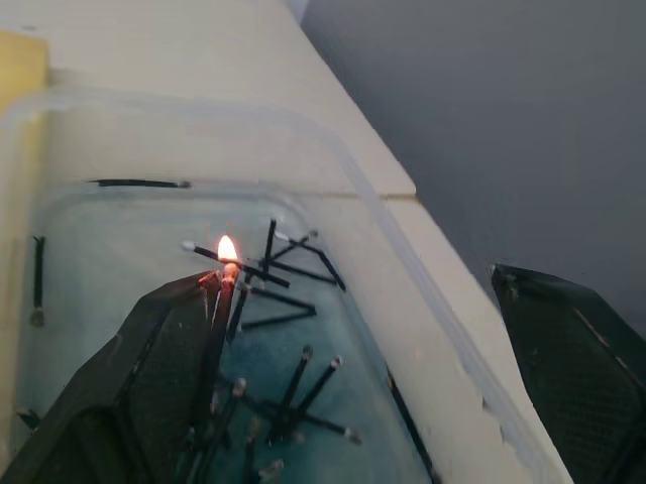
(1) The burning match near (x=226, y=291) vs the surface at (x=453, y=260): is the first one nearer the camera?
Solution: yes
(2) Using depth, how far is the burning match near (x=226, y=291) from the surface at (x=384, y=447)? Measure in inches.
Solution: I get 4 in.
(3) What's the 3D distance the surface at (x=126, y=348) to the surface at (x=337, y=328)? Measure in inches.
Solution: Somewhere around 5 in.
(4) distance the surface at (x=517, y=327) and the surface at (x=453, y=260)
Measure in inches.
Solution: About 8 in apart.
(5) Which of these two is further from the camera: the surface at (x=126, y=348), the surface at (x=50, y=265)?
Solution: The surface at (x=50, y=265), it's more distant.
